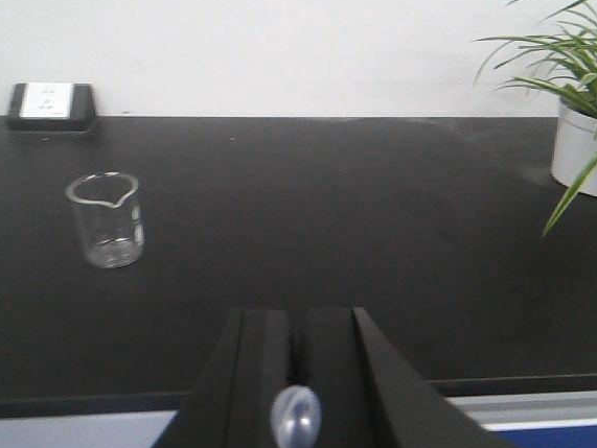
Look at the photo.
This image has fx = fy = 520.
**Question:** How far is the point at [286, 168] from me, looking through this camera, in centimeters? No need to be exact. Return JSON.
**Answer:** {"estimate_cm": 88}

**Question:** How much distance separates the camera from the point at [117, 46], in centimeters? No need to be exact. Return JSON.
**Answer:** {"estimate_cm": 100}

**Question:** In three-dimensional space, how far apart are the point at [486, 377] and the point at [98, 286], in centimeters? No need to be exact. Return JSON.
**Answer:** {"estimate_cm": 42}

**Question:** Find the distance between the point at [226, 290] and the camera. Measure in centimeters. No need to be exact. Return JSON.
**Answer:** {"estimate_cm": 59}

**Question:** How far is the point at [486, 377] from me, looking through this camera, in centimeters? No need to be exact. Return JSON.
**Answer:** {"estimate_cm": 50}

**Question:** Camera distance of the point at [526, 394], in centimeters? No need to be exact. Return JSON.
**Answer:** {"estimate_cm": 51}

